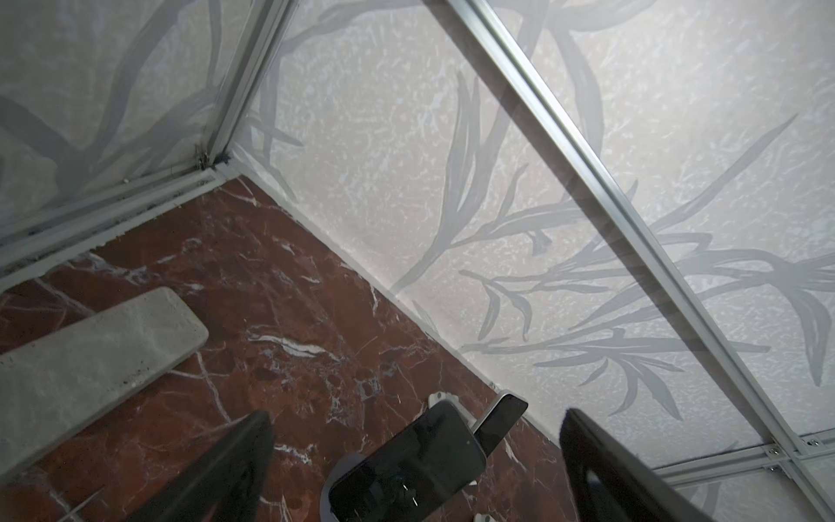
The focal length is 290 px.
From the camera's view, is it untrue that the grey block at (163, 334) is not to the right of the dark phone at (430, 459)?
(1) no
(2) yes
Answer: 1
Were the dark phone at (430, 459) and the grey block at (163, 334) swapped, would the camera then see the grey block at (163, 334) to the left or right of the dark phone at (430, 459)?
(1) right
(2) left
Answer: 1
